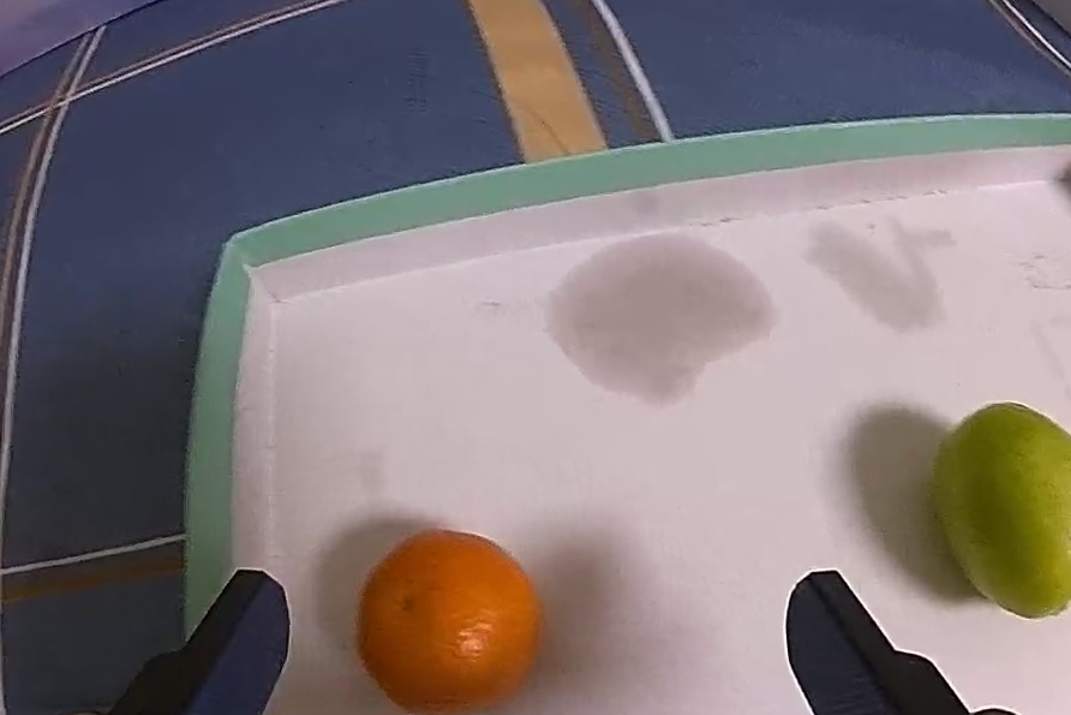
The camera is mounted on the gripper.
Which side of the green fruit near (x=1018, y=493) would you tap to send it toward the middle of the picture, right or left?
right
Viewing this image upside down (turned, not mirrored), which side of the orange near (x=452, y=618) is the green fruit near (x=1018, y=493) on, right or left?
left
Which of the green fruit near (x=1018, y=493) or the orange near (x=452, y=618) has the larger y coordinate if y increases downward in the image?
the orange
